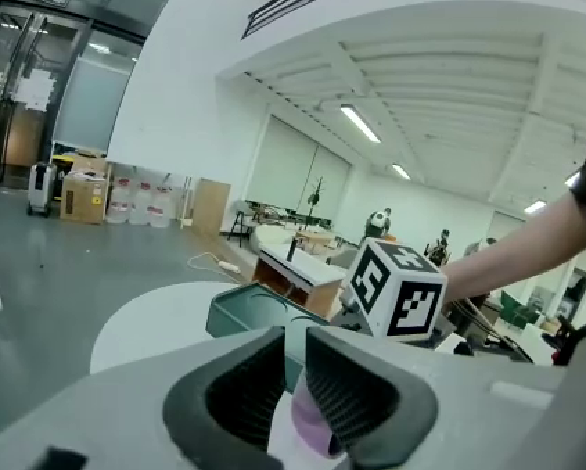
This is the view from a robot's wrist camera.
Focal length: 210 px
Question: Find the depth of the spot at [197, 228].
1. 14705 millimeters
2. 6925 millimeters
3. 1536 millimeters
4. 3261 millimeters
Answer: 4

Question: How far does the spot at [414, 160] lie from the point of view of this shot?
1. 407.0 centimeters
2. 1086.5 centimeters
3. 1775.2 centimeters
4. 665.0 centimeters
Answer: 1

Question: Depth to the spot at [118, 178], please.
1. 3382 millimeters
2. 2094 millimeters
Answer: 2

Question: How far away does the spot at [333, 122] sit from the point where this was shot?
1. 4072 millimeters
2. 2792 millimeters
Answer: 1

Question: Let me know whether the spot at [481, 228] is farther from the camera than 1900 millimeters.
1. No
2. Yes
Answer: 2

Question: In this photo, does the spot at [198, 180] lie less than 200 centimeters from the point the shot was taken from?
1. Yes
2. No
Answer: 2

